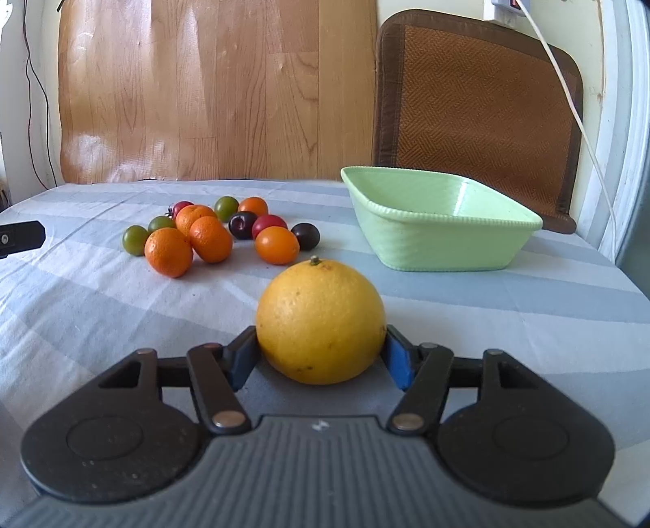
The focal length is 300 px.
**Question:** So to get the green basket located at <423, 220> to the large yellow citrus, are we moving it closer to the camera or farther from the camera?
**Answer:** Closer.

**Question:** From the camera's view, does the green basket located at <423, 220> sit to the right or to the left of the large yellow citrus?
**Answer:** Right.

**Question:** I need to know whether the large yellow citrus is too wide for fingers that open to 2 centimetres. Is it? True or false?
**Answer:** True.

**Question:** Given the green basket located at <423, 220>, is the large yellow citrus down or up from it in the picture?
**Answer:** Down.

